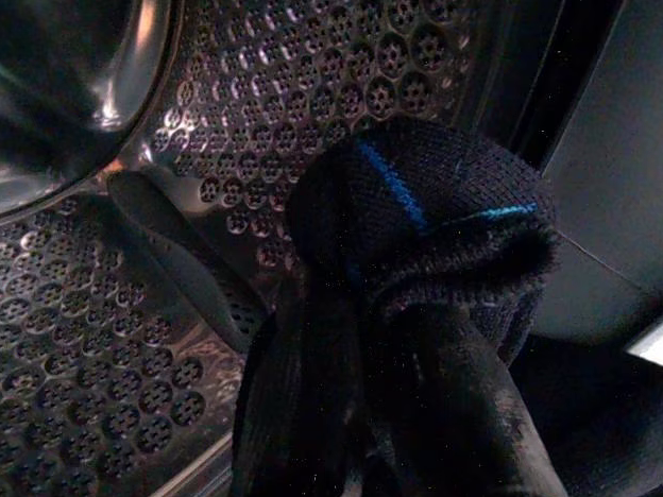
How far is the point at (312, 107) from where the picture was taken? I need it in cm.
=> Somewhere near 34 cm.
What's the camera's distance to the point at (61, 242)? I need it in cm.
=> Depth: 42 cm.
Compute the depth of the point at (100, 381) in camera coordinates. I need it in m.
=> It's roughly 0.34 m from the lens.
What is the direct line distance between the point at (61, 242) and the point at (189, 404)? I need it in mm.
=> Approximately 219 mm.
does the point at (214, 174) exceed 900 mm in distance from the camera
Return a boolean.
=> False
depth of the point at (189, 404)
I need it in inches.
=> 13 in, roughly.
